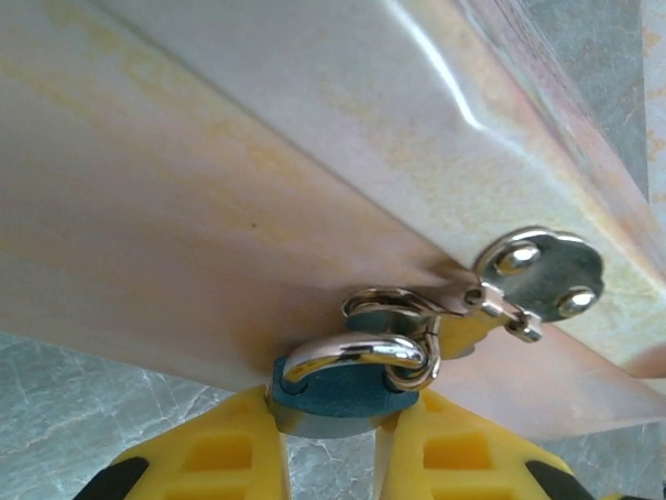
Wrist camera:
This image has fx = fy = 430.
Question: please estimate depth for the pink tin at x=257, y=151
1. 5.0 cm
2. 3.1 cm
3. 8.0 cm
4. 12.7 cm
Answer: 1

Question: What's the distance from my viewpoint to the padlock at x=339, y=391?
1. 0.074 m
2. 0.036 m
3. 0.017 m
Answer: 1

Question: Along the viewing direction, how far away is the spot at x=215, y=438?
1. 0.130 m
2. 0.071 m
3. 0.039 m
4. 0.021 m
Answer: 2

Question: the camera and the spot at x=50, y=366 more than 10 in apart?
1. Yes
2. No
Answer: 2

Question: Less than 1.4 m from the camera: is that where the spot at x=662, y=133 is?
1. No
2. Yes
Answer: 2

